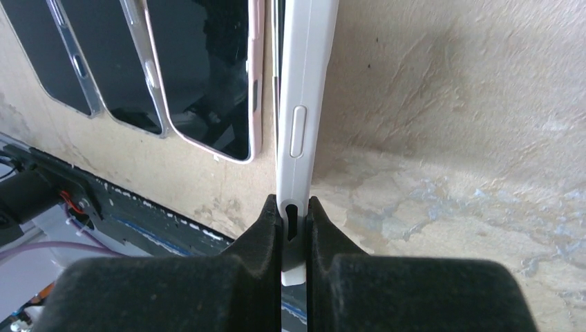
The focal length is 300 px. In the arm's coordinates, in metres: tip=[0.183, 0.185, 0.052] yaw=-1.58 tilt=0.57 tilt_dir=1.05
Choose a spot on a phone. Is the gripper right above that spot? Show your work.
Phone: pixel (204, 31)
Where the gripper would land: (332, 157)
Error right in the picture ~ -0.073 m
Error up in the picture ~ 0.067 m
Picture right, in the arm's axes = (cos(yaw), sin(yaw)) = (cos(-1.58), sin(-1.58)) = (-0.009, -1.000)
Picture up, in the arm's axes = (-sin(yaw), cos(yaw)) = (1.000, -0.009)
Move = error right * picture right + error up * picture up = -0.073 * (-0.009, -1.000) + 0.067 * (1.000, -0.009) = (0.068, 0.072) m
Target = tip + move = (0.183, 0.185) + (0.068, 0.072) = (0.251, 0.257) m
Length of the move = sqrt(0.068**2 + 0.072**2) = 0.099 m
Lined up (within 0.02 m)? 0.099 >= 0.02, so no
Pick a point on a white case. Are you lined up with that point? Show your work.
White case: pixel (310, 14)
Where the gripper would land: (332, 157)
Error right in the picture ~ 0.021 m (measured in the arm's xy plane; from this camera angle, the point appears left of the landing spot)
Error up in the picture ~ 0.089 m
Picture right, in the arm's axes = (cos(yaw), sin(yaw)) = (cos(-1.58), sin(-1.58)) = (-0.009, -1.000)
Picture up, in the arm's axes = (-sin(yaw), cos(yaw)) = (1.000, -0.009)
Move = error right * picture right + error up * picture up = 0.021 * (-0.009, -1.000) + 0.089 * (1.000, -0.009) = (0.089, -0.022) m
Target = tip + move = (0.183, 0.185) + (0.089, -0.022) = (0.272, 0.163) m
Length of the move = sqrt(0.089**2 + (-0.022)**2) = 0.092 m
Lined up (within 0.02 m)? 0.092 >= 0.02, so no
